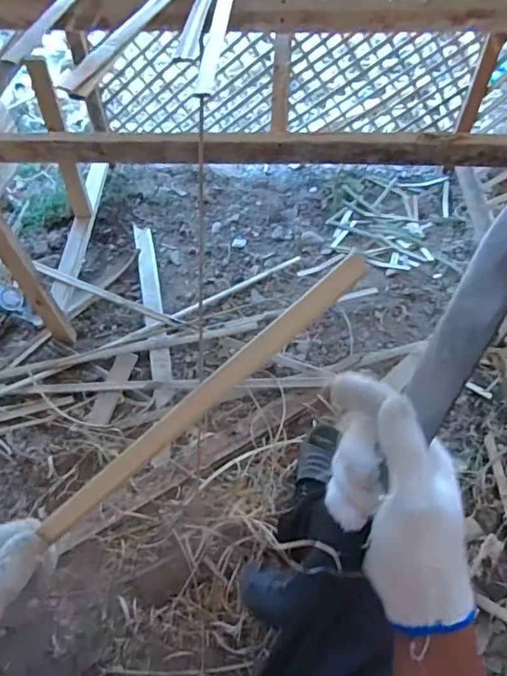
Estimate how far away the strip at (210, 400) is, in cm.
31.1
